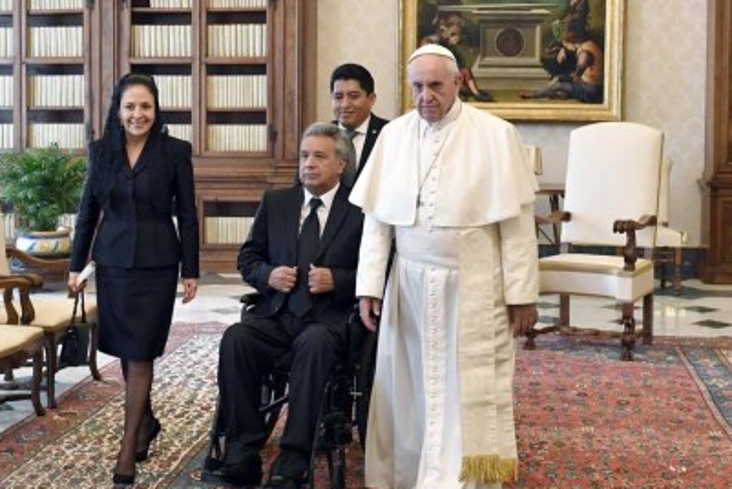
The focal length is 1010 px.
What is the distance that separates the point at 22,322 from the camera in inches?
187

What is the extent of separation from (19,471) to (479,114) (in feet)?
7.21

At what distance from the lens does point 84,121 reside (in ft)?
30.2

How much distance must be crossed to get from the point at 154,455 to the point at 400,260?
142 cm

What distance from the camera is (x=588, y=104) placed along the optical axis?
28.8 feet

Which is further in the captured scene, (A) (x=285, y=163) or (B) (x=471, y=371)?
(A) (x=285, y=163)

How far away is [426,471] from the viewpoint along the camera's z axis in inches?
129

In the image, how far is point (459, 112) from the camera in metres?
3.28

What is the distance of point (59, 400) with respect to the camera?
498 centimetres

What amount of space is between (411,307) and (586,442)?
51.0 inches

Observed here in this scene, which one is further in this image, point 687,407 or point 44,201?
point 44,201

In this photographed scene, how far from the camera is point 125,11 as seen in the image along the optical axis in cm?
896

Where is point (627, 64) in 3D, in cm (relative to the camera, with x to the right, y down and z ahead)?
(231, -159, 876)

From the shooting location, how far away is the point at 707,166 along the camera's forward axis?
8.60 m

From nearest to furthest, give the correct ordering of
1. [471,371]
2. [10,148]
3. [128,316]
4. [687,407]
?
[471,371]
[128,316]
[687,407]
[10,148]

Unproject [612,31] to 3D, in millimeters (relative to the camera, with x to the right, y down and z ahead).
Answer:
(2150, -1855, 8639)

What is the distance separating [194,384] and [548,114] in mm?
4725

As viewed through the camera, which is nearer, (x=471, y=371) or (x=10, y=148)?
(x=471, y=371)

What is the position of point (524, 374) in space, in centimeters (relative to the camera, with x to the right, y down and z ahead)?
(85, 70, 543)

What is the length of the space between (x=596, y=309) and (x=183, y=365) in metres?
3.34

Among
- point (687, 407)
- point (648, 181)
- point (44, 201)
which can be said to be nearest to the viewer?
point (687, 407)

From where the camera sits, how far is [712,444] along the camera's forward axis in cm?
418

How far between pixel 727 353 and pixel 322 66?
474 cm
